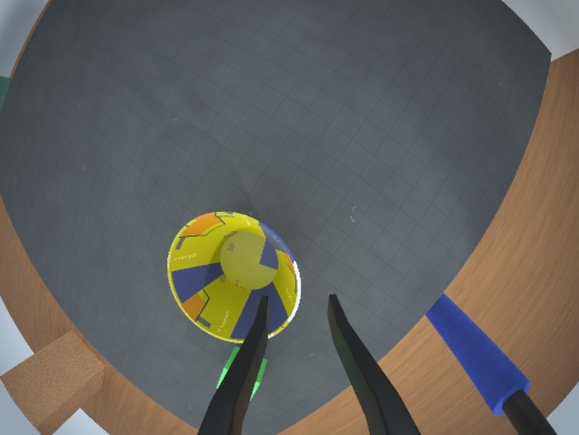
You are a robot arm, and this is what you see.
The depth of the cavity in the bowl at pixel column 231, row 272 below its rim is 58 mm.
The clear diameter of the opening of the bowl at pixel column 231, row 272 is 110 mm.
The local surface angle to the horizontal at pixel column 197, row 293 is 68 deg.
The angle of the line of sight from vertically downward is 10 deg.
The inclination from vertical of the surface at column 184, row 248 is 21 deg.
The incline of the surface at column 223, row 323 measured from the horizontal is 69 deg.
